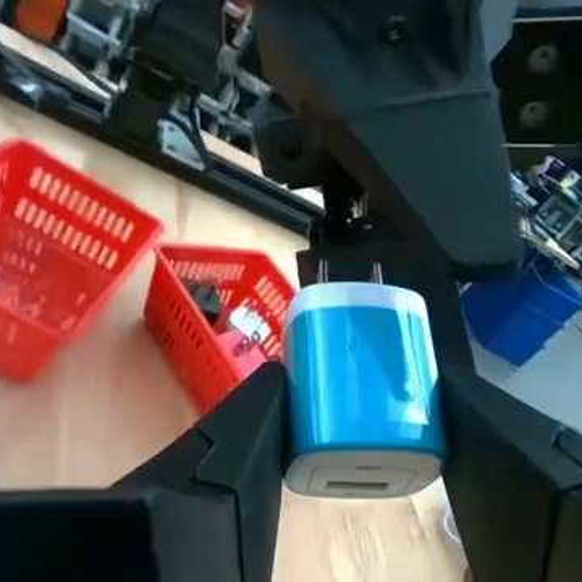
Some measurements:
Could you tell me the width of the light blue plug-in charger? Measure in centimeters.
Around 2.7 cm
distance camera the light blue plug-in charger
Measure in centimeters.
Around 8.9 cm
From the image, estimate how long the light blue plug-in charger really is. Measure in centimeters.
Around 4.2 cm
